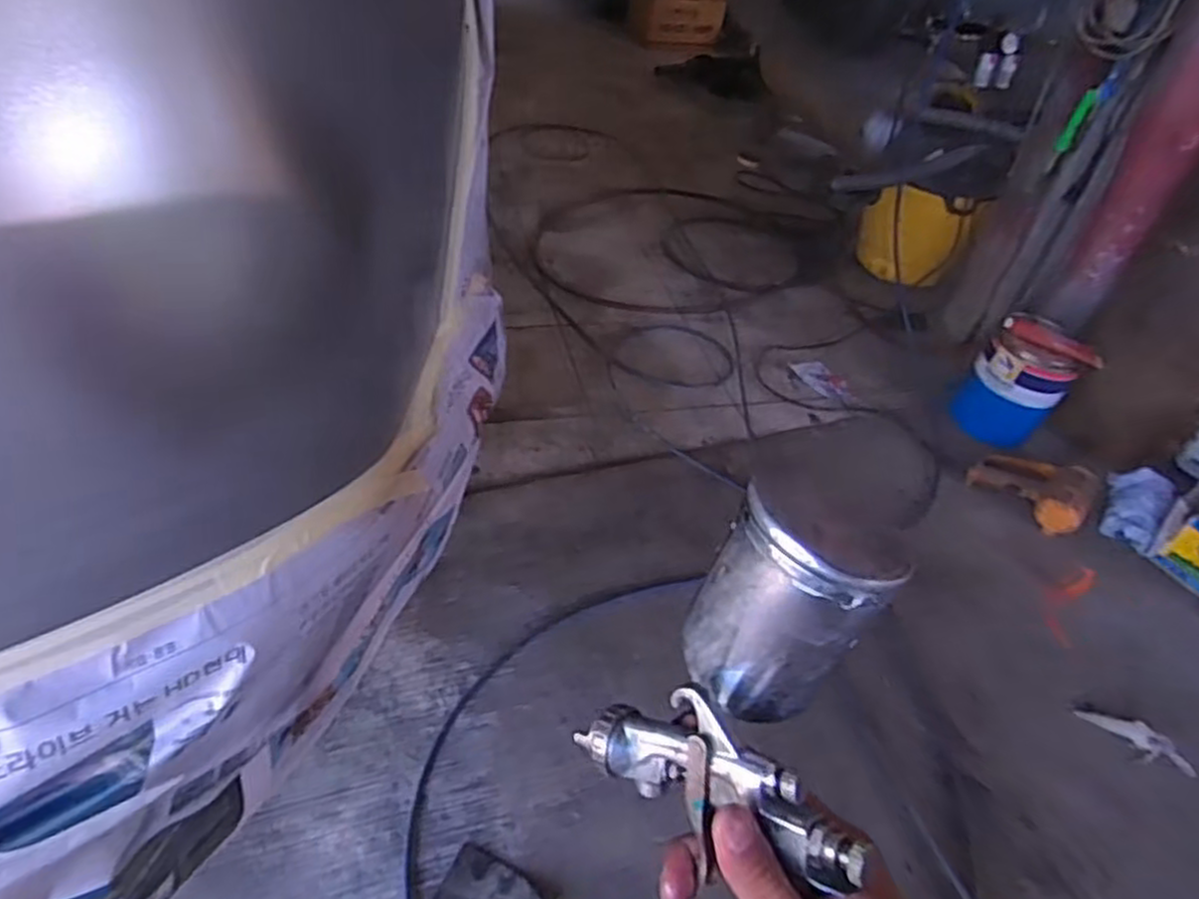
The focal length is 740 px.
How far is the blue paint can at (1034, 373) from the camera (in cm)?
148.0
